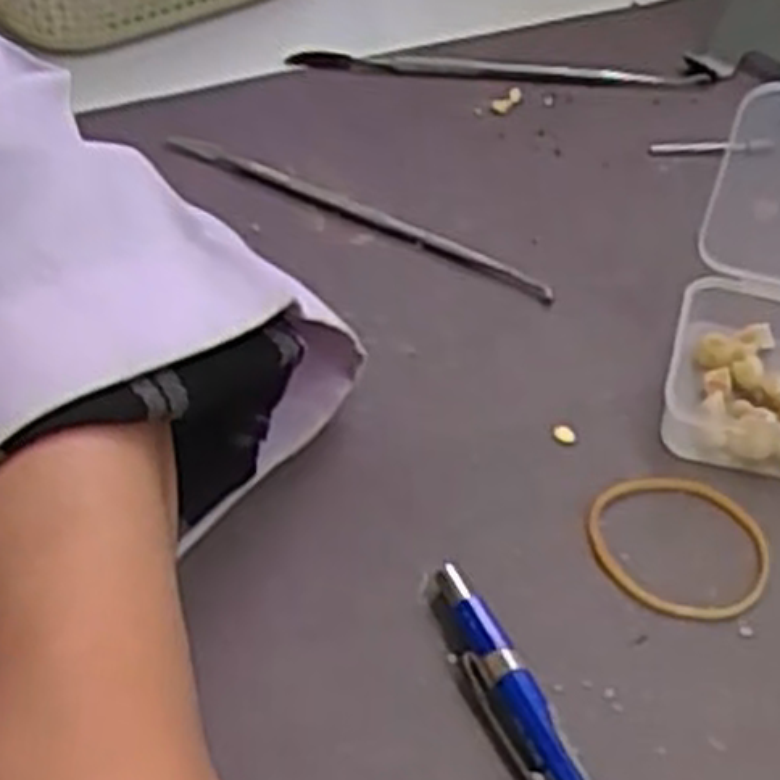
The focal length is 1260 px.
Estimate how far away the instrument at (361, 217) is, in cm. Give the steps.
Opposite edges: (172, 137), (553, 295)
Physical span ~ 13.4 cm
Apparent span = sqrt((553 - 172)**2 + (295 - 137)**2) = 412 px
Distance = focal length * physical span / apparent span = 1260 * 13.4 / 412 = 41.0 cm
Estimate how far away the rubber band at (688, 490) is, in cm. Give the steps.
Opposite edges: (589, 548), (769, 548)
Physical span ~ 4.4 cm
Apparent span = 769 - 589 = 180 px
Distance = focal length * physical span / apparent span = 1260 * 4.4 / 180 = 30.8 cm
